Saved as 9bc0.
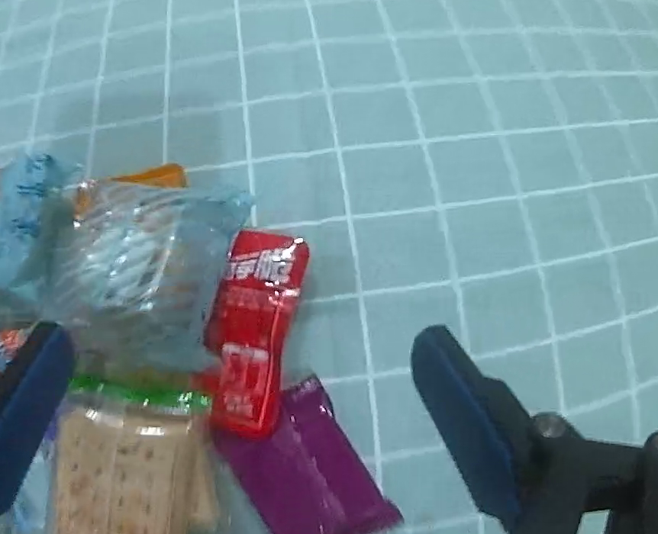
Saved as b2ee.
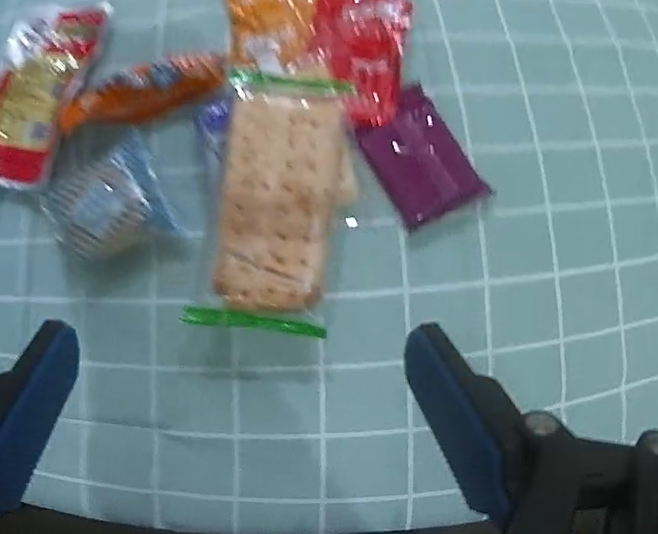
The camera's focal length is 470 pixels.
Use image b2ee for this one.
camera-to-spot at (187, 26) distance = 10.0 inches
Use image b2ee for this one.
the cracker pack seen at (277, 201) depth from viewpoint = 8.3 inches
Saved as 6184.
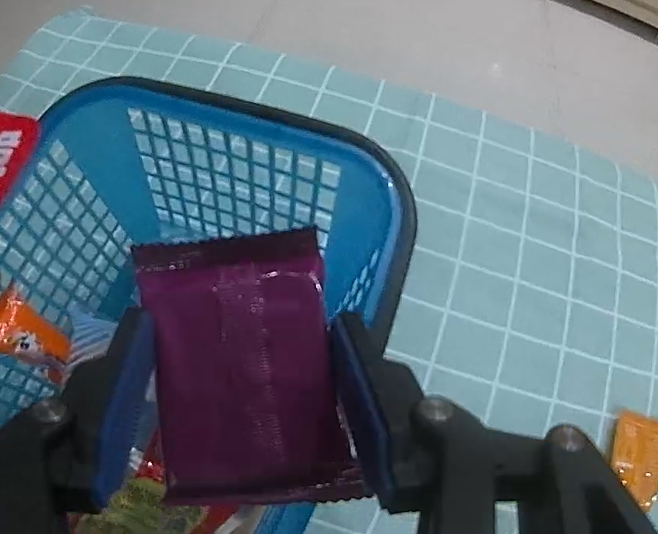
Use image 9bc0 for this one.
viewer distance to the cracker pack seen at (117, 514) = 6.0 inches
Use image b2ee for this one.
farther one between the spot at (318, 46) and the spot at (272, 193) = The spot at (318, 46)
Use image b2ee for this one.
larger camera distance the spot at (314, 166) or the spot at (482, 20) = The spot at (482, 20)
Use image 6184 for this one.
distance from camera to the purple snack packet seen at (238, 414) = 4.4 inches
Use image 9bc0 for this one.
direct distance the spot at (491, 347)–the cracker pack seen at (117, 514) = 6.8 inches
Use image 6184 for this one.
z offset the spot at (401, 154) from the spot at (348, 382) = 9.1 inches
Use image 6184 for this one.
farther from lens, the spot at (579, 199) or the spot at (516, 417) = The spot at (579, 199)
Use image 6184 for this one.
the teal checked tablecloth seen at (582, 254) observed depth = 12.1 inches
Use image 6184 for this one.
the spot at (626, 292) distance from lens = 11.8 inches
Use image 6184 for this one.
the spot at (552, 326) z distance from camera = 11.3 inches
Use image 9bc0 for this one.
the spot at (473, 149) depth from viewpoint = 9.1 inches
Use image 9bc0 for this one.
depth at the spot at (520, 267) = 8.4 inches
